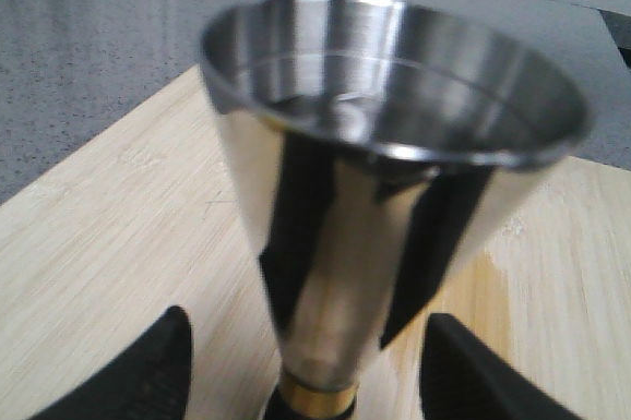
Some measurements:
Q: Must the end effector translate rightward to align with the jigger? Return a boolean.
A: True
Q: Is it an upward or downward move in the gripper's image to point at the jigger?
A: Up
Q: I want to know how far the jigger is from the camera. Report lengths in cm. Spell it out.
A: Ten centimetres
